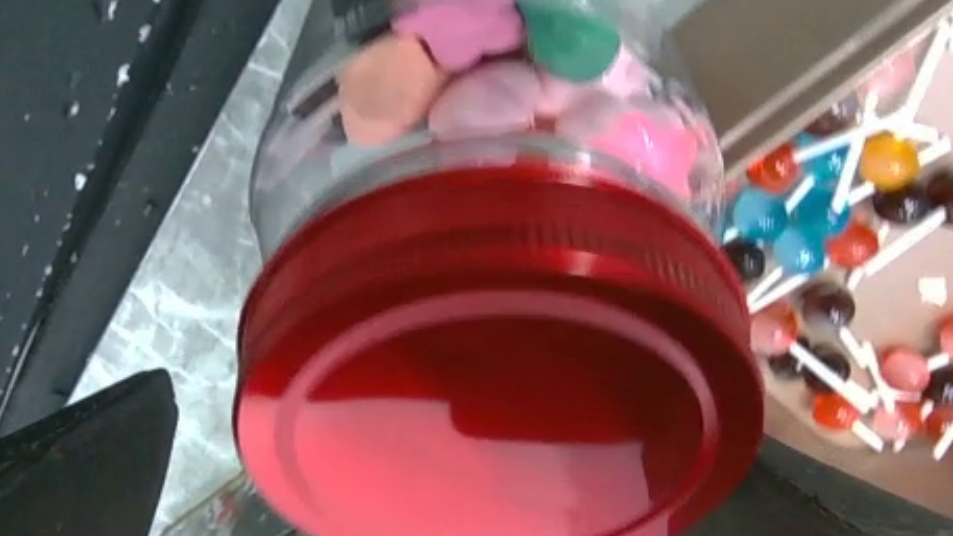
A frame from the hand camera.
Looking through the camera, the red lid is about 91 mm away.
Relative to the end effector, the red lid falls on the right.
